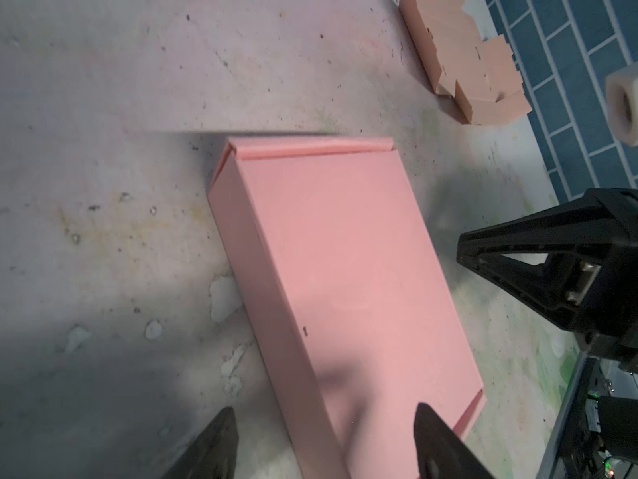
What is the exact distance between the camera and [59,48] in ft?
0.395

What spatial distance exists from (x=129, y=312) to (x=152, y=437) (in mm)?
45

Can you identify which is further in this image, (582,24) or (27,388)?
(582,24)

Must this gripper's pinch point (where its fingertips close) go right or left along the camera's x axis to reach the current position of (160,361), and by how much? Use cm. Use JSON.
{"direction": "left", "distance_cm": 6.5}

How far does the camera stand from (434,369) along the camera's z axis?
5.23 inches

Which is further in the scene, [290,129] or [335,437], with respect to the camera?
[290,129]

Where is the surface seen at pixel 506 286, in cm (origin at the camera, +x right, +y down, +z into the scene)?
(13.1, 3.1, 18.3)

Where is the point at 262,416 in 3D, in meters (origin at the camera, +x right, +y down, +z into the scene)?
(-0.026, 0.077, 0.120)

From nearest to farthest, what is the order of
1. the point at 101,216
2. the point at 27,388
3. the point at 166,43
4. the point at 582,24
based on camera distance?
1. the point at 27,388
2. the point at 101,216
3. the point at 166,43
4. the point at 582,24

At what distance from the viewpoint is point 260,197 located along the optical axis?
105 mm

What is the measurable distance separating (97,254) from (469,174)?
1.120 feet

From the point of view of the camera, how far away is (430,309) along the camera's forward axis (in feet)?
0.476

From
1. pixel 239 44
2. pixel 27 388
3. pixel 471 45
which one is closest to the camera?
pixel 27 388

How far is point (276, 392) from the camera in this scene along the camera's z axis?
123mm

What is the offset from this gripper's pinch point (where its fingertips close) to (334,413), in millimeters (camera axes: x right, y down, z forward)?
(5, 2, 5)

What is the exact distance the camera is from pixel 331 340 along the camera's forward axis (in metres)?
0.103

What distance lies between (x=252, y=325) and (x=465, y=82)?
41.2cm

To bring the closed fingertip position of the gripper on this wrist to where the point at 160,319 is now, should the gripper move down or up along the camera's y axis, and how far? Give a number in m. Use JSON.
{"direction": "up", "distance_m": 0.027}

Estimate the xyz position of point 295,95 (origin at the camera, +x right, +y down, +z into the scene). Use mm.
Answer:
(-16, -90, 189)

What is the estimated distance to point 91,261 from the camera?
104 millimetres

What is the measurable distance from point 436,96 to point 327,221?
272 mm

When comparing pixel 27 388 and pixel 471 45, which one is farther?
pixel 471 45

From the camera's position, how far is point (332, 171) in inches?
5.16

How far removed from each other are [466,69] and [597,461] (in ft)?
1.610

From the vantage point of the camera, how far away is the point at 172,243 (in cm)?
12.1

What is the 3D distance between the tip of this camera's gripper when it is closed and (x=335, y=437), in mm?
10

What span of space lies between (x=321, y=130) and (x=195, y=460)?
0.181 m
